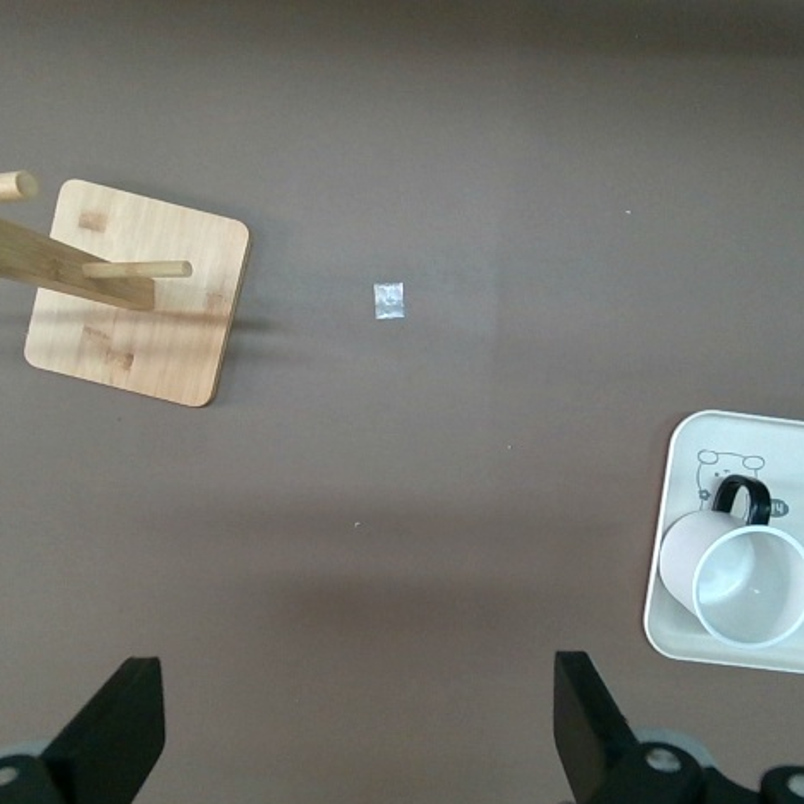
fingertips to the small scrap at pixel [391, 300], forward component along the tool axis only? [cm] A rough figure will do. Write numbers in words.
Forty-one centimetres.

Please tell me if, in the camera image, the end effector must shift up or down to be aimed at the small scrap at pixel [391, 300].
Up.

